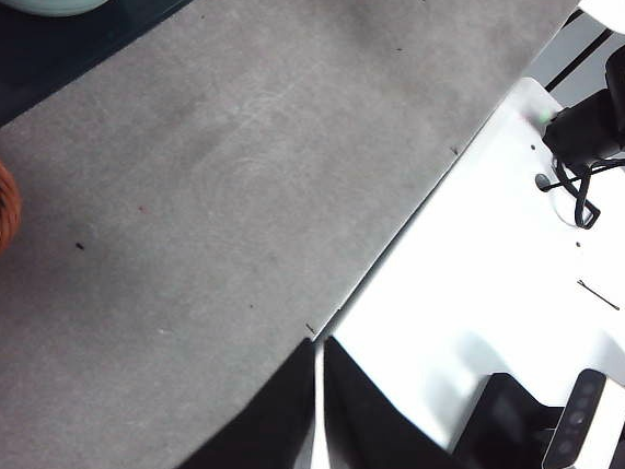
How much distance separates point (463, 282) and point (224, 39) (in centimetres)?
27.5

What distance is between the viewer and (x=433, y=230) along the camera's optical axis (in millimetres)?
419

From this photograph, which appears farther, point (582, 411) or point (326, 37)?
point (326, 37)

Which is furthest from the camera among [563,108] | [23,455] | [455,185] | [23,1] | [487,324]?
[563,108]

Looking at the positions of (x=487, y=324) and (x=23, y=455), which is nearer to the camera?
(x=23, y=455)

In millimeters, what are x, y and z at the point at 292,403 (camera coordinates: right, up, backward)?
(-3, -30, -88)

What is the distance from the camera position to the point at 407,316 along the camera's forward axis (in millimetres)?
386

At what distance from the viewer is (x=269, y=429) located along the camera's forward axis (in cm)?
8.0

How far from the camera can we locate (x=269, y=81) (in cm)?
39.6

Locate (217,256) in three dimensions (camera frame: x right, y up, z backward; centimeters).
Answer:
(-6.5, -1.5, -34.1)

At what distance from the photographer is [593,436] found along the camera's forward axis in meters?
0.31

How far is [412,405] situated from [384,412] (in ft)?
1.00

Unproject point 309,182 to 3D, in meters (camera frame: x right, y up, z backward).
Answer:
(-0.003, 0.041, -0.385)

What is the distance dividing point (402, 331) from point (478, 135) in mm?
213

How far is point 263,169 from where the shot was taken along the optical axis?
37.2cm

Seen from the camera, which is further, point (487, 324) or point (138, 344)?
point (487, 324)

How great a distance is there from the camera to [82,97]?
333 mm

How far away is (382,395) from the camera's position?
0.294 feet

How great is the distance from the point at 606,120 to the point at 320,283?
297 millimetres

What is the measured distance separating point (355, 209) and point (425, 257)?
7.2 centimetres

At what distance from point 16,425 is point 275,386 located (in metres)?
0.24

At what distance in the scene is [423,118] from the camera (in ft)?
1.48

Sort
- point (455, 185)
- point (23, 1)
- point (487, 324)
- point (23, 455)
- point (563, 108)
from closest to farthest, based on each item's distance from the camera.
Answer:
point (23, 455)
point (23, 1)
point (487, 324)
point (455, 185)
point (563, 108)
